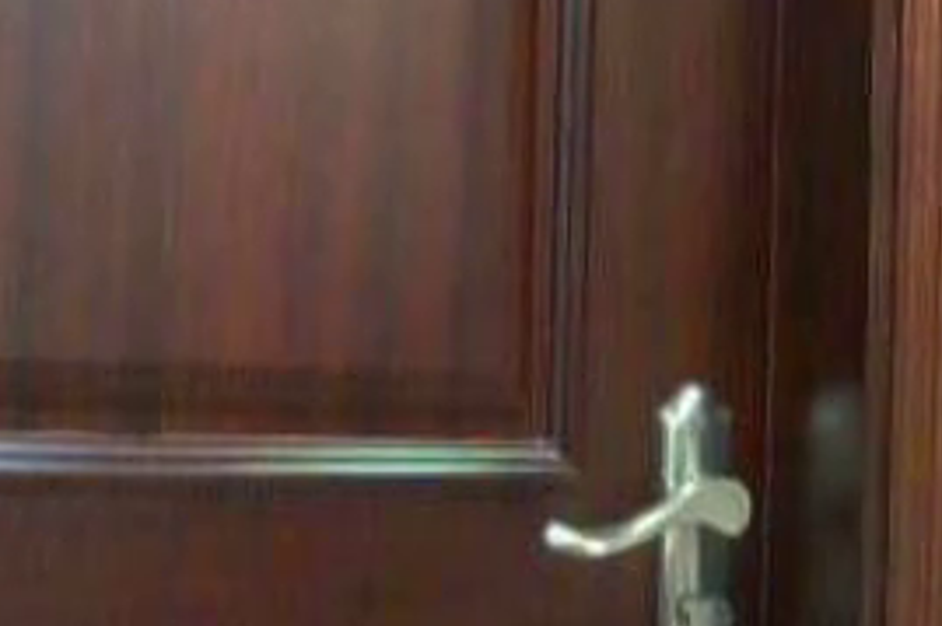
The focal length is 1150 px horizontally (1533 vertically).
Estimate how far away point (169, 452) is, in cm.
58.9
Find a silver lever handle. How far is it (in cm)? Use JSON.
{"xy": [716, 505], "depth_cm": 61.4}
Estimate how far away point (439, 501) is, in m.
0.621
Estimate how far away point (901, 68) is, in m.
0.573
